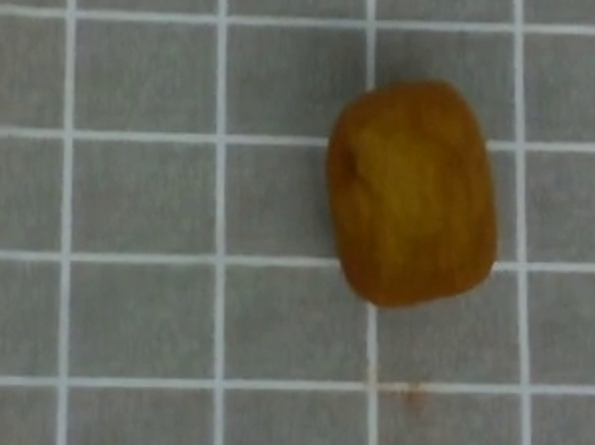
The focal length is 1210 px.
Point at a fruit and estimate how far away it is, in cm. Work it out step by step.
Position in the image: (409, 195)
Edges: (396, 85), (427, 301)
Size in the image = sqrt((427 - 396)^2 + (301 - 85)^2) = 218 px
True size ≈ 6.7 cm
Depth = focal length * true size / size in the image = 1210 * 6.7 / 218 = 37.2 cm
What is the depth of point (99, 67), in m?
0.40
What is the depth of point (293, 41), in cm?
41.3
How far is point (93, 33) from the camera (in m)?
0.40
